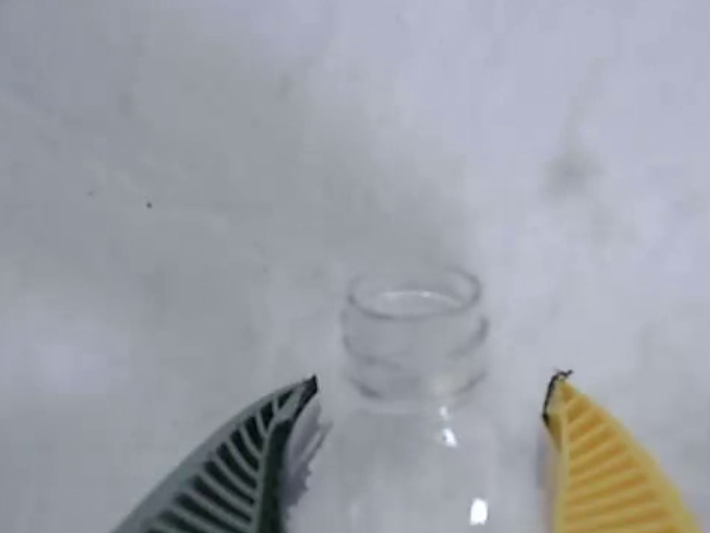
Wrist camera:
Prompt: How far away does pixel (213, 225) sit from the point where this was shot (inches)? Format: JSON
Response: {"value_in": 5.8}

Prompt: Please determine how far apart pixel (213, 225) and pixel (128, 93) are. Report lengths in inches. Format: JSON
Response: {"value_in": 1.3}

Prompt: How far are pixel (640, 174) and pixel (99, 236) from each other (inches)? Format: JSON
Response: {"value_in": 4.6}

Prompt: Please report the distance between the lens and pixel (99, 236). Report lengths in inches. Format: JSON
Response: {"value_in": 5.9}

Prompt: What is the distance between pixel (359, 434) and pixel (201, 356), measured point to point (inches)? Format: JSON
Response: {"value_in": 1.5}

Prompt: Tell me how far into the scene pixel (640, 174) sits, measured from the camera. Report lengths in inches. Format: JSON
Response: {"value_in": 5.8}

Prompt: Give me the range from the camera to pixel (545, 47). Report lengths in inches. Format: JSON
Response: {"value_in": 5.7}

